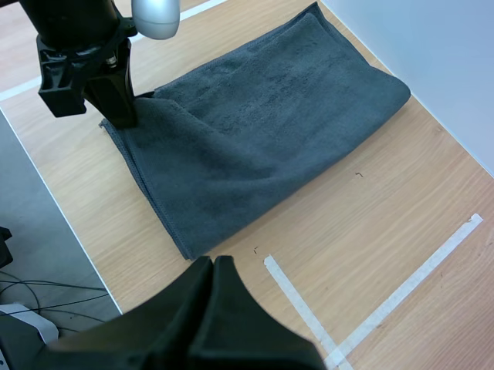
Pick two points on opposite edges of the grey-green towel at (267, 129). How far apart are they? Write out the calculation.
True span ≈ 19.8 cm
Opposite edges: (219, 57), (303, 184)
Span in pixels = √((303 - 219)² + (184 - 57)²) = 152 px
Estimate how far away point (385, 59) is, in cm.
42.0
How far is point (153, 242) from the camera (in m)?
0.310
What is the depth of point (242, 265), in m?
0.313
